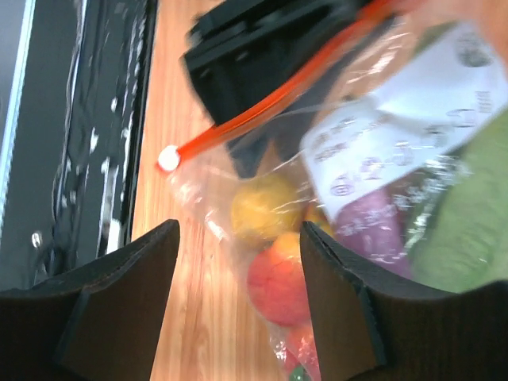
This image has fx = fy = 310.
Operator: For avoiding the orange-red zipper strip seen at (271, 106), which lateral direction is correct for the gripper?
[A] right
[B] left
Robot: B
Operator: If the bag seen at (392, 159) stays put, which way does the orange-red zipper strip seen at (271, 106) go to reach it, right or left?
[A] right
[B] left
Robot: A
